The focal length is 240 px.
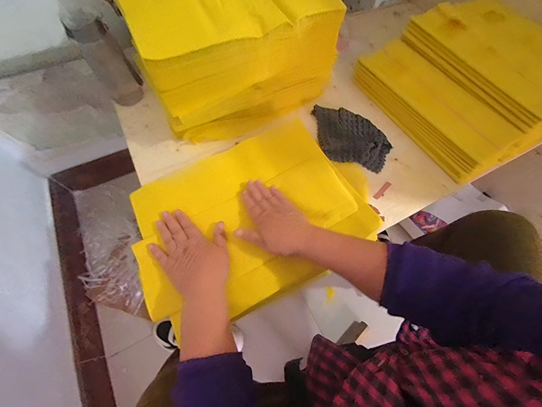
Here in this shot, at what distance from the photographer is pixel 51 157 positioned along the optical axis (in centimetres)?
78.2

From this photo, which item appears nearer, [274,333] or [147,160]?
[147,160]

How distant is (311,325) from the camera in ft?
2.456

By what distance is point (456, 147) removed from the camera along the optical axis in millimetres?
488

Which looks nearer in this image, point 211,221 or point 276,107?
point 211,221

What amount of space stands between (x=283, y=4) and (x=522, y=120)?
0.507 metres

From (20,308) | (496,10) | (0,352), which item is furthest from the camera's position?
(496,10)

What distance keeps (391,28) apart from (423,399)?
90.1 centimetres

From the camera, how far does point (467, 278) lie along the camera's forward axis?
260 millimetres

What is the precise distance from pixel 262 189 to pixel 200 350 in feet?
0.845

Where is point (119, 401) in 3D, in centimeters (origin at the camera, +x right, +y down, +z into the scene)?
(-41.4, 53.9, 66.1)

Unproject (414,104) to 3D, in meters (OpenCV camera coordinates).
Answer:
(0.311, -0.215, 0.525)

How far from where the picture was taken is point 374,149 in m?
0.513

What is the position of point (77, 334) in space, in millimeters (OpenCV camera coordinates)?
(-513, 347, 640)

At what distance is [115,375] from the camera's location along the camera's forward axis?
689mm

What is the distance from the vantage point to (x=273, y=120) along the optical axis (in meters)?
0.594

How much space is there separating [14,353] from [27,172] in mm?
529

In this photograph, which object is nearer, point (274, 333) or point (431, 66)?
point (431, 66)

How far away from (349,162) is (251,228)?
0.273 metres

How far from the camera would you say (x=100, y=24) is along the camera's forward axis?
0.458 meters

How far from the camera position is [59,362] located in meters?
0.558

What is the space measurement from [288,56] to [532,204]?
87.2cm

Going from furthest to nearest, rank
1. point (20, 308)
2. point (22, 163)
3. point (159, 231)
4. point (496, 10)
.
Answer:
1. point (22, 163)
2. point (496, 10)
3. point (20, 308)
4. point (159, 231)
